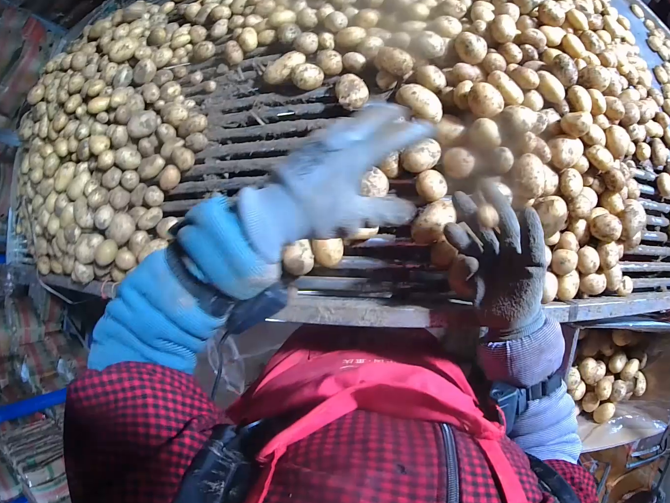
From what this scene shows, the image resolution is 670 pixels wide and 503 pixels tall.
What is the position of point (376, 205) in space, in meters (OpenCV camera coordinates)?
(0.036, -0.039, 0.258)

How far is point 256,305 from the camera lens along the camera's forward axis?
27.9cm

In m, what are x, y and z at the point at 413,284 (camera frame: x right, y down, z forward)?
(0.111, 0.047, 0.418)

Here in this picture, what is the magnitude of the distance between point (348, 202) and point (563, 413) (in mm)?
360

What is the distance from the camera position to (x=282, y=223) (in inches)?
9.28

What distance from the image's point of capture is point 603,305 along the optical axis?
0.323 meters

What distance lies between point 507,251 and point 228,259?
29.2 cm

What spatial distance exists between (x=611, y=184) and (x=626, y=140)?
3.42 inches

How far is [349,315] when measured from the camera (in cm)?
37.7

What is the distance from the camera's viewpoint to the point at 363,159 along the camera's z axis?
23.5 cm

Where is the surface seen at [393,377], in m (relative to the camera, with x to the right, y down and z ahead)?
(0.053, 0.117, 0.259)

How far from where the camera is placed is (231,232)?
0.716 feet

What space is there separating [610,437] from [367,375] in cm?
59.0

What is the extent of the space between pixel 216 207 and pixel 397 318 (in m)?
0.252

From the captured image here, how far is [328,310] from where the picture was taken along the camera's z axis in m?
0.382

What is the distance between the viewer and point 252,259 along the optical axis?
226mm

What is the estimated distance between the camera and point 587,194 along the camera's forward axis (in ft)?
1.137
